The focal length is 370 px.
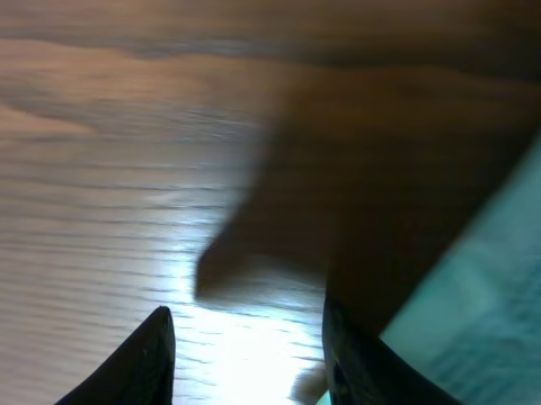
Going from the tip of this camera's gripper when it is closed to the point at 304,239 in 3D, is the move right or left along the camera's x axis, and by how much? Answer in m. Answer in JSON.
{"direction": "right", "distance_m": 0.017}

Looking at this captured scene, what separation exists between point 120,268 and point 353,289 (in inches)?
2.66

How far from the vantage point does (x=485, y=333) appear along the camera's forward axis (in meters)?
0.095

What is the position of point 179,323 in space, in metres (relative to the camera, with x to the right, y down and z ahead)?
(-0.027, 0.037, 0.109)

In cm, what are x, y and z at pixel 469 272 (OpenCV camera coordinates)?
(4.8, 1.7, 9.2)

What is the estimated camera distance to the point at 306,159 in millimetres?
91

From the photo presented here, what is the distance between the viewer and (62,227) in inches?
4.21

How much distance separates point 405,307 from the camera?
0.097 m

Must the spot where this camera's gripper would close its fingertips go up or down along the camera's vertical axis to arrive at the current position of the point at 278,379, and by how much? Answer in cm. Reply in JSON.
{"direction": "down", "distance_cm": 1.8}

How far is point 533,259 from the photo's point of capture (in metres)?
0.089

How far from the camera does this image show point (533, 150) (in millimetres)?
84

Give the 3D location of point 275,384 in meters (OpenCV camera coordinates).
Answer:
(0.001, 0.054, 0.109)

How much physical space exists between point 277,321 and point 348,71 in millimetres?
68

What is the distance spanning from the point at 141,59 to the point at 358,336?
0.083 m

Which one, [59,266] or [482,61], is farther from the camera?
[59,266]

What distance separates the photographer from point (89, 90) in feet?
0.312

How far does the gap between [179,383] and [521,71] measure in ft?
0.401

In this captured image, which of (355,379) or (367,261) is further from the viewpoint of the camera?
(367,261)

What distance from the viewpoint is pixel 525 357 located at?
95 millimetres

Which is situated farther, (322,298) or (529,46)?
(322,298)

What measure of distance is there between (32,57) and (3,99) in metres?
0.016

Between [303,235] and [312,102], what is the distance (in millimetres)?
33

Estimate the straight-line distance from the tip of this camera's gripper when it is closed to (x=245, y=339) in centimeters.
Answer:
1.3

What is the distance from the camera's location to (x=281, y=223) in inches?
3.78

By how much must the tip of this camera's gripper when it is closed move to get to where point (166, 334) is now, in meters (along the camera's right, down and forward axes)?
(-0.016, -0.004, -0.012)
